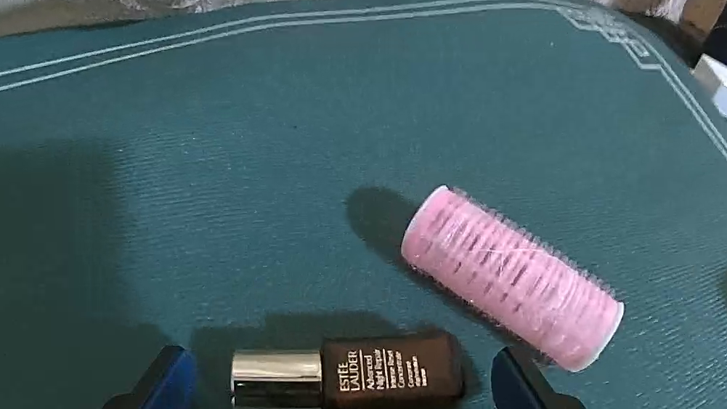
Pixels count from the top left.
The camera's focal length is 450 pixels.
(1) Let's figure out how wide the pink hair roller at pixel (510, 277) is.
Solution: 2.8 cm.
(2) Distance of the green tablecloth at pixel (118, 227) relative to the pink hair roller at pixel (510, 277)?
Solution: 13.3 cm.
(3) Let me know the depth of the pink hair roller at pixel (510, 277).
Solution: 12.2 cm.
(4) Which is closer to the camera if you compare the green tablecloth at pixel (118, 227) and the small brown bottle at pixel (346, 379)?
Solution: The small brown bottle.
